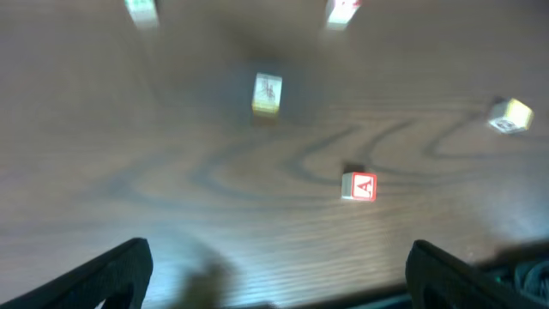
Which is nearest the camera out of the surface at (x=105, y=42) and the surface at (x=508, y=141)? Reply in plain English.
Of the surface at (x=105, y=42) and the surface at (x=508, y=141), the lower depth value goes to the surface at (x=105, y=42).

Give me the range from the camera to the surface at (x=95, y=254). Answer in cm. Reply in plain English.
The surface at (x=95, y=254) is at a depth of 28.9 centimetres.

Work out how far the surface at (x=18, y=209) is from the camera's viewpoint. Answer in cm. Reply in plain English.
Seen from the camera, the surface at (x=18, y=209) lies at a depth of 28.4 centimetres.

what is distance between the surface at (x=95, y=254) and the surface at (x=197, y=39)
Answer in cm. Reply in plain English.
The distance from the surface at (x=95, y=254) to the surface at (x=197, y=39) is 26.9 centimetres.

